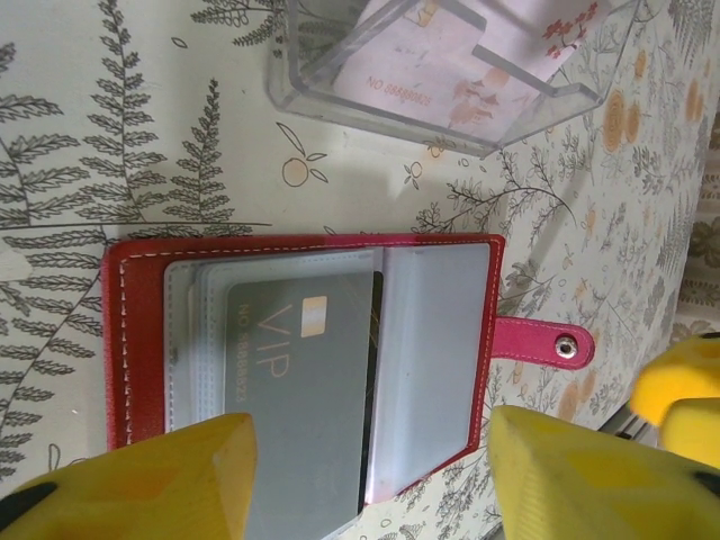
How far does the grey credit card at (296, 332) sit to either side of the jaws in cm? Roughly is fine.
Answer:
About 2 cm left.
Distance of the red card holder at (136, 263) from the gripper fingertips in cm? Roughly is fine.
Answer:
It measures 6 cm.
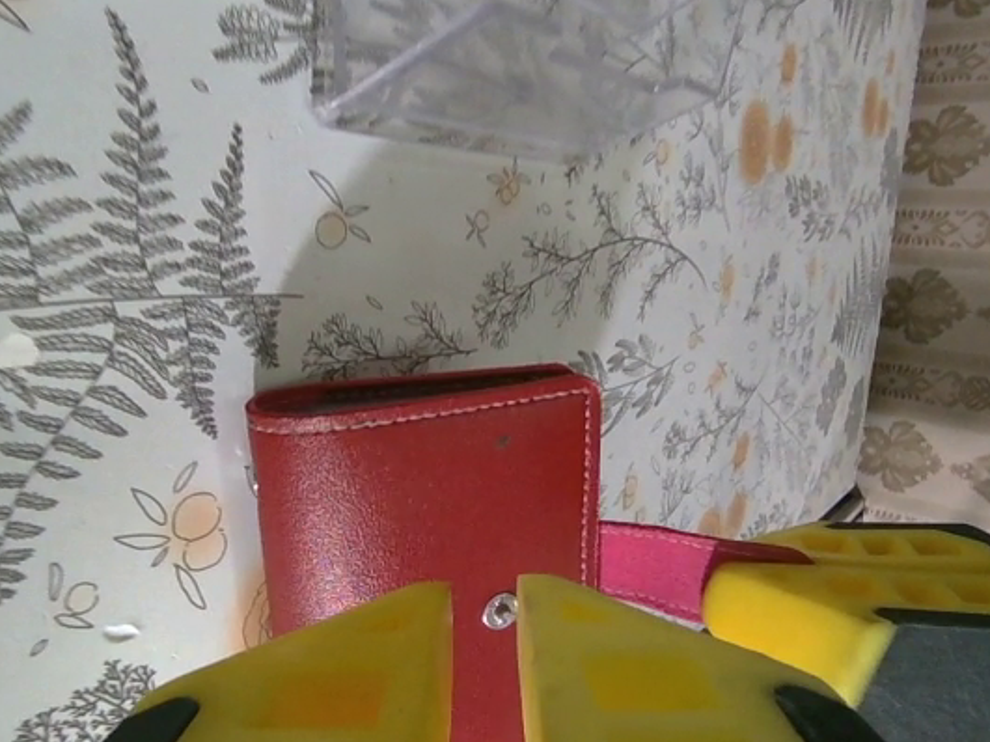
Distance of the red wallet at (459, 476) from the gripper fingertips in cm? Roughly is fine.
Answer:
It measures 6 cm.
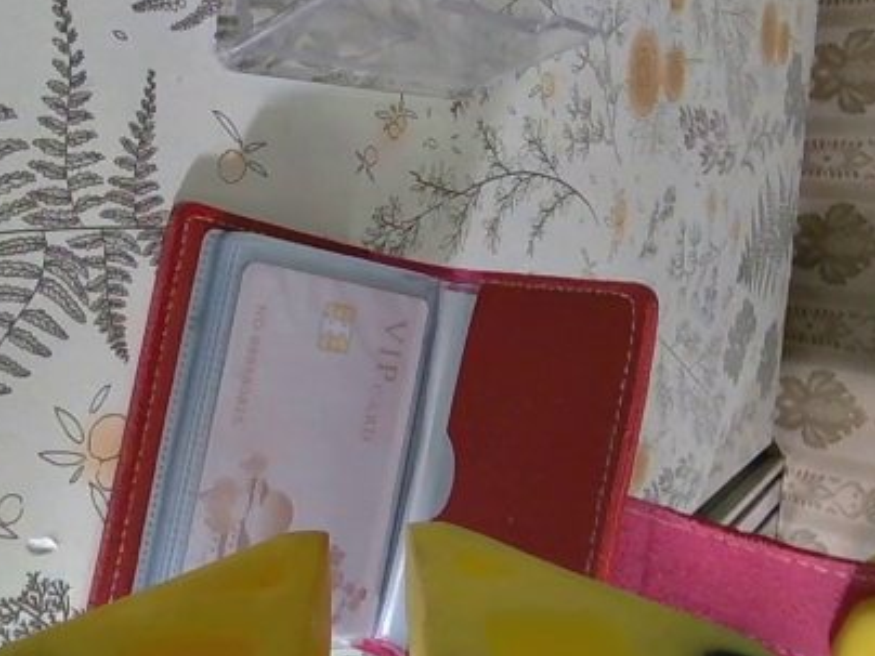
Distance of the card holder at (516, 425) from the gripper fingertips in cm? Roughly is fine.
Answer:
It measures 10 cm.
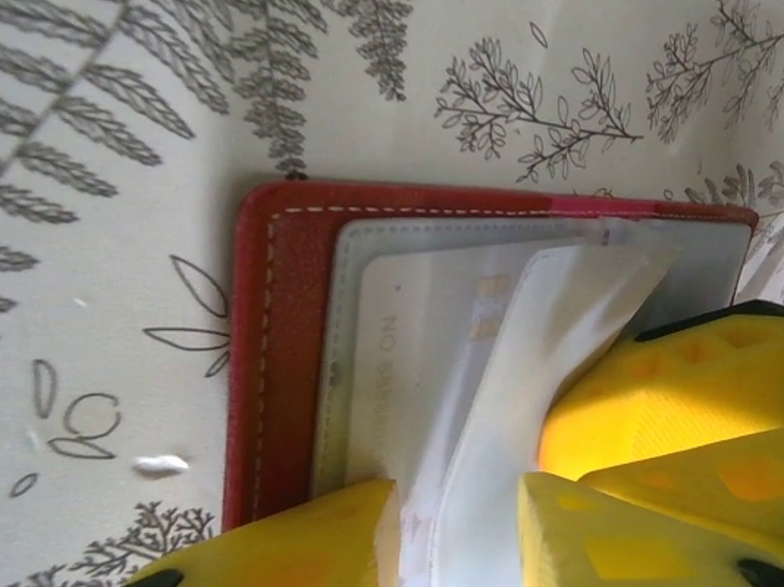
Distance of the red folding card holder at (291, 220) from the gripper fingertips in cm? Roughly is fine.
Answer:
It measures 5 cm.
